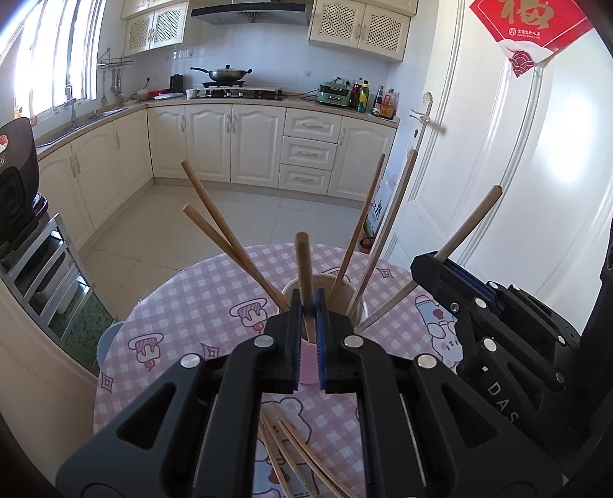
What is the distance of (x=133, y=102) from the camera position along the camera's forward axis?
1.479 meters

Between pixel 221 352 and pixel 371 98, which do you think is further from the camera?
pixel 371 98

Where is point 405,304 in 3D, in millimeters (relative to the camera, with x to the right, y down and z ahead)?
(152, 107, 339)

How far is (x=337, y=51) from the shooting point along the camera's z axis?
62.30 inches

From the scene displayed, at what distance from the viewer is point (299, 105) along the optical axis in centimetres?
147.1

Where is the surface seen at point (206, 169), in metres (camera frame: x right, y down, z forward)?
(-0.849, -0.556, 1.783)

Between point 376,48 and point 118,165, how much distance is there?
2142 millimetres

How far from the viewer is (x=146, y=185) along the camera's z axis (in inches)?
67.56

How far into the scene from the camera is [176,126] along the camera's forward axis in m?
1.532

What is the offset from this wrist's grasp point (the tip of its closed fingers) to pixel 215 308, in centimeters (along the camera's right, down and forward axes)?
(-12.3, 6.2, 15.8)

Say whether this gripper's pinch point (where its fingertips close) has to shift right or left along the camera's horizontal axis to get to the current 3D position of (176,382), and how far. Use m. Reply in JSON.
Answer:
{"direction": "left", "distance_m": 0.039}

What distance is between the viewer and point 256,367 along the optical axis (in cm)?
6.6

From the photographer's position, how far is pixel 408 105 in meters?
1.348

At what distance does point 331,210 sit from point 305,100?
905 mm

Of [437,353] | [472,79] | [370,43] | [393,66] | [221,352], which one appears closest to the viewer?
[221,352]

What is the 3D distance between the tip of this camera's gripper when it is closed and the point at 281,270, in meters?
0.236

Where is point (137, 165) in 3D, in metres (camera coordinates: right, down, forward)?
(-1.411, -0.581, 1.518)

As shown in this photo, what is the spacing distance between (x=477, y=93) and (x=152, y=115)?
2101mm

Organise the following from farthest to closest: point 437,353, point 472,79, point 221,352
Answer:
point 472,79
point 437,353
point 221,352

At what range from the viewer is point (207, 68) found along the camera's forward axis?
165.7cm

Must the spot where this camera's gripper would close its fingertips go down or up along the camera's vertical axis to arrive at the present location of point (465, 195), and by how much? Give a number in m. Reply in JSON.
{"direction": "up", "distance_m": 0.134}

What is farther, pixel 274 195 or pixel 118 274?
pixel 274 195

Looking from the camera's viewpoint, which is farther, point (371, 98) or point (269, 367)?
point (371, 98)

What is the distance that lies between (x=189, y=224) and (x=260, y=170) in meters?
0.693

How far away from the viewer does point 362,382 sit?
0.059 meters

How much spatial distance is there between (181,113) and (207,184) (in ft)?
2.141
